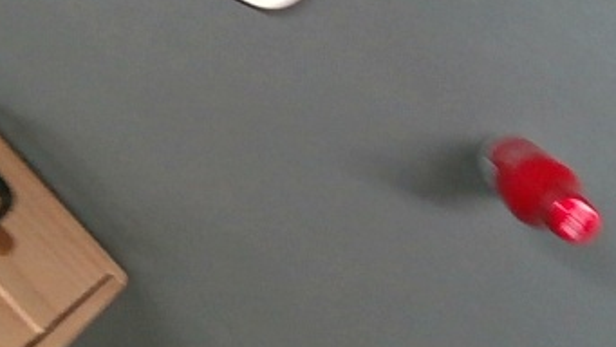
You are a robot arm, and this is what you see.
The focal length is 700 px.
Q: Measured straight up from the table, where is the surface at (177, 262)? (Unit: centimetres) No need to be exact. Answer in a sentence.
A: It's 0 cm up.
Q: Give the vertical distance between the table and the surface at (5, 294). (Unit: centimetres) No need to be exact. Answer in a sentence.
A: Its height is 17 cm.
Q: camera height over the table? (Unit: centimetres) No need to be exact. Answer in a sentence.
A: The camera is at 60 cm.
